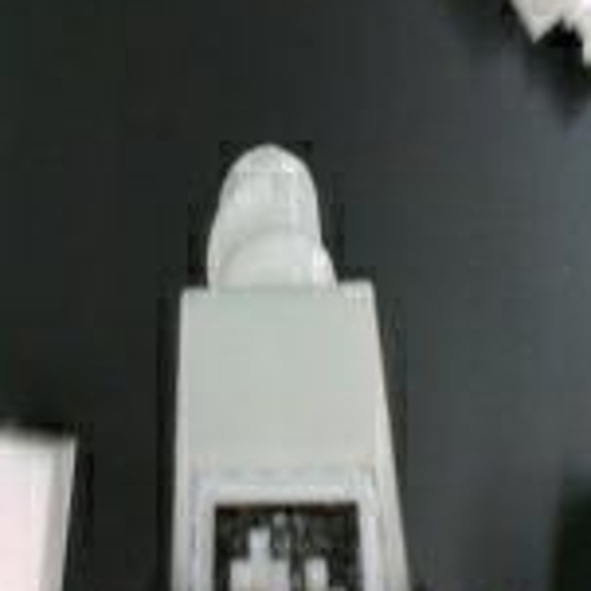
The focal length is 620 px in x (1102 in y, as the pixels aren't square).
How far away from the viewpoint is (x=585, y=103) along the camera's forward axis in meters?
0.223

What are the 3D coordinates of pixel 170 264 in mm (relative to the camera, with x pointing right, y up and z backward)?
(-42, 6, -205)

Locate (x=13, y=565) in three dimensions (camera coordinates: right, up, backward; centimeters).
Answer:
(-8.0, -4.3, -17.0)

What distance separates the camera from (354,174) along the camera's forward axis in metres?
0.213

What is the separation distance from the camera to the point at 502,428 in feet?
0.711

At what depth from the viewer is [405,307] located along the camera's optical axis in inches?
8.40

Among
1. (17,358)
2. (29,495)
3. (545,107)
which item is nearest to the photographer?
(29,495)

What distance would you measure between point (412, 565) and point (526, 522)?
1.59 inches

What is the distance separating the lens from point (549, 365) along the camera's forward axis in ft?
0.719

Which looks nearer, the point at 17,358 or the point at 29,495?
the point at 29,495

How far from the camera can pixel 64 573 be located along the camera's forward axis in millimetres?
198

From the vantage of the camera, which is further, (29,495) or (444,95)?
(444,95)

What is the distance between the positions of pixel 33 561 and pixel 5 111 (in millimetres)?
85

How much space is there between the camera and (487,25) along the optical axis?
220mm

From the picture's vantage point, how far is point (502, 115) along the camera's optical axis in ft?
0.721

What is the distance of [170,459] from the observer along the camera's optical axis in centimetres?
20.3

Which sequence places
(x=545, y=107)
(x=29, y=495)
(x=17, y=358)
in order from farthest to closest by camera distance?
(x=545, y=107) > (x=17, y=358) > (x=29, y=495)

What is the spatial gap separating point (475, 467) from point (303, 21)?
4.09 inches

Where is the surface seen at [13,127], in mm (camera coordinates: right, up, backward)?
(-93, 31, -201)

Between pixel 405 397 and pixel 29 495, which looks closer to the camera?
pixel 29 495

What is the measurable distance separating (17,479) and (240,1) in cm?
11.1

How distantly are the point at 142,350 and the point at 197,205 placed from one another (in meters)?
0.033

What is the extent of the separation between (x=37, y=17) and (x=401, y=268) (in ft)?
0.429
